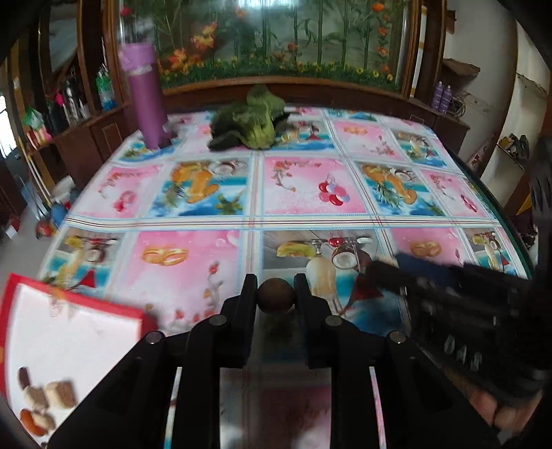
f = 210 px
Is the point at 379,266 more than 6 cm from where the picture was taken? Yep
Need the farther of the point at 332,209 and the point at 436,141 from the camera. Reply in plain English. The point at 436,141 lies farther out.
Checking: how far is the point at 343,141 from the point at 453,221? Reply in plain English. Around 24.3 cm, point to point.
The point at 409,174 is less than 70 cm from camera, true? Yep
how far away is the point at 436,174 from the point at 379,266
Reply in plain English. Close to 33.3 cm.
camera to the point at 436,174 distance pls
Reply in plain English. It's about 31.5 cm away.
